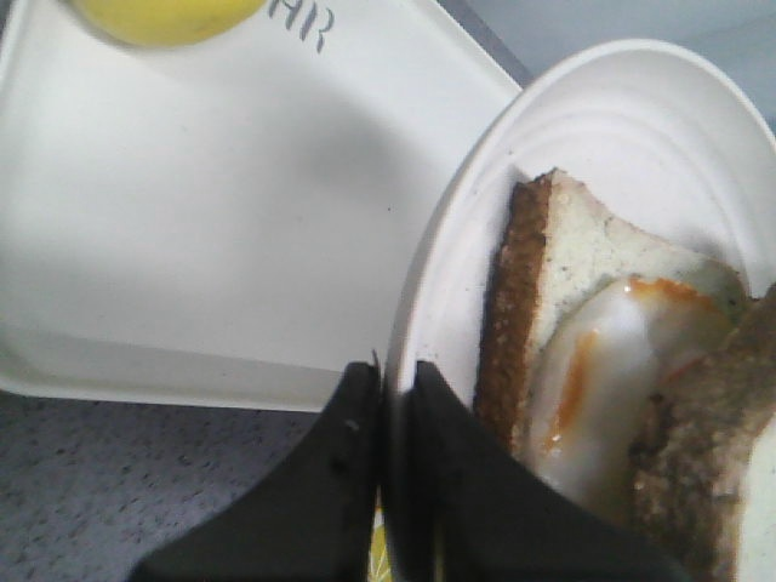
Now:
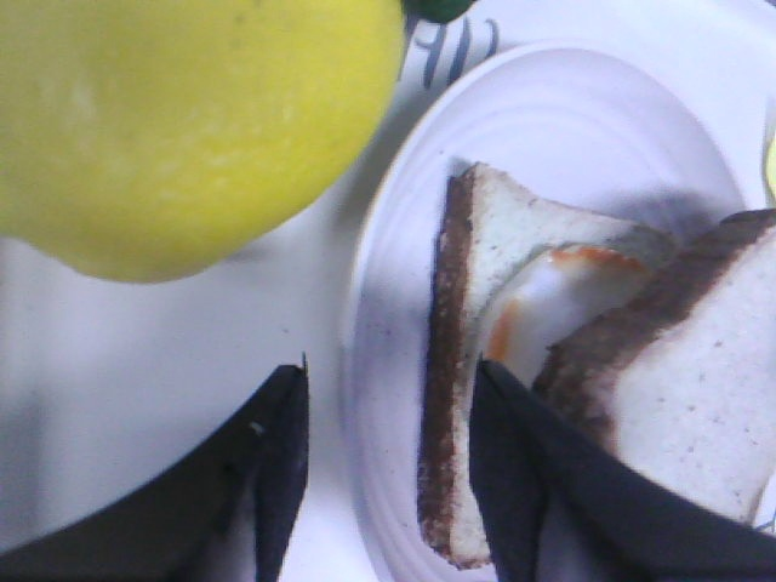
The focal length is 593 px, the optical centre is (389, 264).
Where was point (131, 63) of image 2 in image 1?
out of view
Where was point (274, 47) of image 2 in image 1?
out of view
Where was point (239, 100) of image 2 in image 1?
out of view
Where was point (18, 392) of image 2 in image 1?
[1, 95]
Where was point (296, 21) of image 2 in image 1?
out of view
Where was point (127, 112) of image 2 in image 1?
out of view
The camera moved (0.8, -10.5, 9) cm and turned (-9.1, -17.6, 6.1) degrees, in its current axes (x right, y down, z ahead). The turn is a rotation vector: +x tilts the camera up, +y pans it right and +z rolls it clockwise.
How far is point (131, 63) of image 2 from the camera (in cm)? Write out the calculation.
Match in image 1: out of view, so can't triangulate
Depth ≈ 9.2 cm
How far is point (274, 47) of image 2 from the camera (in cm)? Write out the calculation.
Match in image 1: out of view, so can't triangulate
Depth ≈ 9.9 cm
